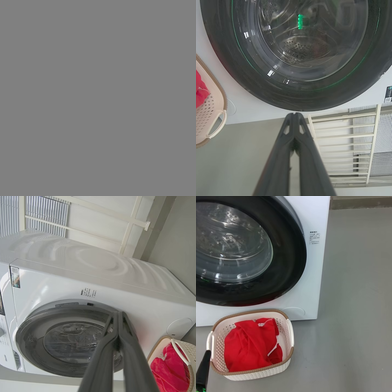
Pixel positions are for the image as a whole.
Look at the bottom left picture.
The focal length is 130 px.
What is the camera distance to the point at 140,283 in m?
0.509

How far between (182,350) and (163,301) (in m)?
0.193

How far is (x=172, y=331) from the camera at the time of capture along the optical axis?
518 millimetres

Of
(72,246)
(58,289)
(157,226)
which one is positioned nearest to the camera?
(58,289)

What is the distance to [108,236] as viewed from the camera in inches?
50.57

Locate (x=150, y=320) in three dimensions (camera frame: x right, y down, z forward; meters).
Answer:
(0.200, 0.100, 0.489)

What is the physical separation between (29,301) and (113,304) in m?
0.276

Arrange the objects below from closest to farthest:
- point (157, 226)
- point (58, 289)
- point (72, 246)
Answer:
point (58, 289) < point (72, 246) < point (157, 226)

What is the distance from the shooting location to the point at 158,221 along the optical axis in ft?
3.338

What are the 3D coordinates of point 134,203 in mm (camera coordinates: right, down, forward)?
(307, -760, 1146)

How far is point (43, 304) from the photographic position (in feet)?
1.530

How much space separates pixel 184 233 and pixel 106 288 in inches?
25.09

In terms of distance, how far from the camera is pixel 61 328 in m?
0.508

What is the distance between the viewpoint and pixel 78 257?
585mm

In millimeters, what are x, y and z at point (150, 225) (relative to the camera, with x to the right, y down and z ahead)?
(421, -549, 1064)

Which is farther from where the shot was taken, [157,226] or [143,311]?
[157,226]

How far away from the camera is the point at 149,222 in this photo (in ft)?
3.513

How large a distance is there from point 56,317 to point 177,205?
3.325ft

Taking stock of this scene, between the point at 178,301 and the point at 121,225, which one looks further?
the point at 121,225

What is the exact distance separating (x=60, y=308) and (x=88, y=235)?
39.12 inches

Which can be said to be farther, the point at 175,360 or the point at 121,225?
the point at 121,225

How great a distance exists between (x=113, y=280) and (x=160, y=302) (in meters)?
0.180

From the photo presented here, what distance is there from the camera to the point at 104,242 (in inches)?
51.65
